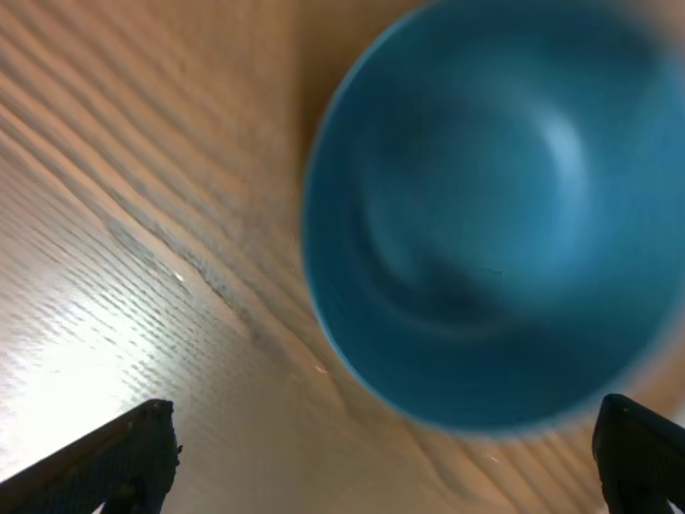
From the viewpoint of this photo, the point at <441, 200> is two hundred twenty-three millimetres away.
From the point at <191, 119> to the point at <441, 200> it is one hundred eighteen millimetres.
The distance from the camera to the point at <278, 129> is two hundred six millimetres.
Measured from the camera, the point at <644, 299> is one hundred ninety-seven millimetres away.
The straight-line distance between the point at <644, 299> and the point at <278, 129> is one hundred seventy-nine millimetres.
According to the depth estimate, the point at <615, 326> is two hundred two millimetres from the camera.
